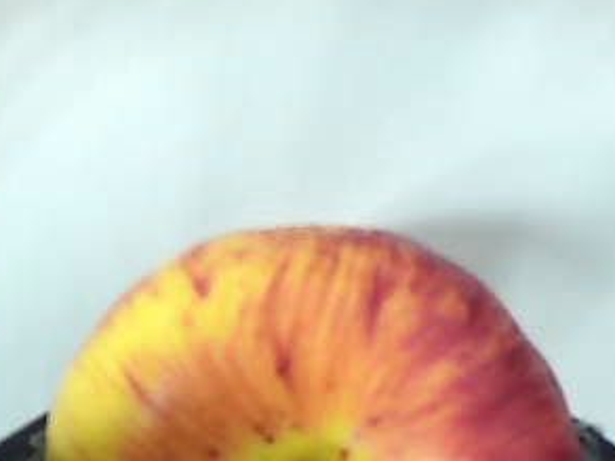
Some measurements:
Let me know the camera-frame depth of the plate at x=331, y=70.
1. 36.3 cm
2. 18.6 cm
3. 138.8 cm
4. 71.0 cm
2. 18.6 cm

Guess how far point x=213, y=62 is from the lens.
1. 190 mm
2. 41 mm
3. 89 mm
1. 190 mm

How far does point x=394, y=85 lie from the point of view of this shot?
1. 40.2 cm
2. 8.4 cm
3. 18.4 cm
3. 18.4 cm

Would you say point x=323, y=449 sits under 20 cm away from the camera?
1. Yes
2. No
1. Yes

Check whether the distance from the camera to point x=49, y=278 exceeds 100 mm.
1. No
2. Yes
2. Yes

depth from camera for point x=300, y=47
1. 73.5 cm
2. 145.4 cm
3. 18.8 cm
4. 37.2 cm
3. 18.8 cm

